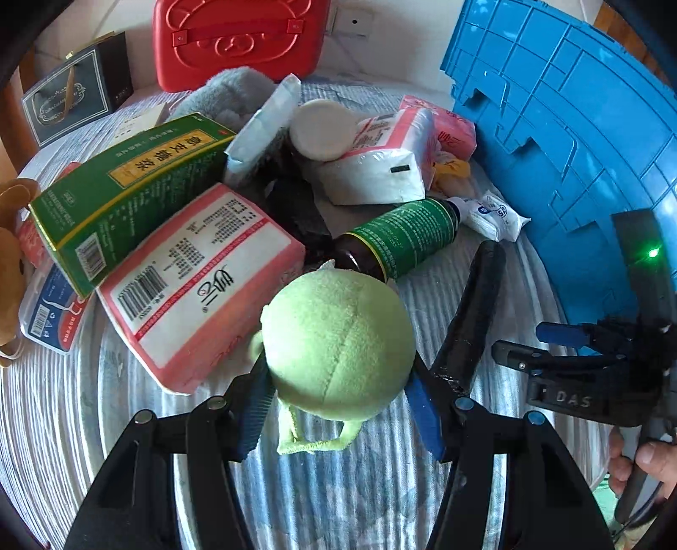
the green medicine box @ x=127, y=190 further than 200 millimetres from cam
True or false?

false

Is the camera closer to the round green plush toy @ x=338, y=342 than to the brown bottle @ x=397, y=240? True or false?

true

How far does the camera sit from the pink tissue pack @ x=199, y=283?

about 12.6 centimetres

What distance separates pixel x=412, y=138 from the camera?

about 17.3 centimetres

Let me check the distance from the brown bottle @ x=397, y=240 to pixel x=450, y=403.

about 11.1 centimetres

